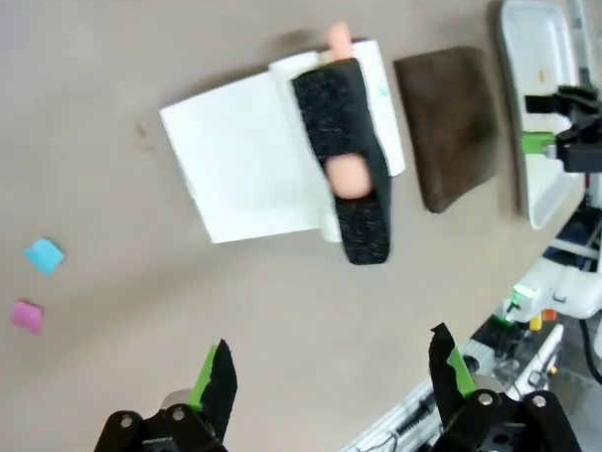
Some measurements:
which of the black handle @ <332, 110> and the white stand @ <251, 165> does the camera see from farther away -> The white stand.
Guess how far the point at <525, 340> is from the lens. (Unit: m) -> 0.924 m.
For this photo, is the point at <471, 202> or the point at <96, 146> closer to the camera? -> The point at <96, 146>.
Now determine: the point at <547, 438> or the point at <540, 105>, which is farther from the camera? -> The point at <540, 105>.
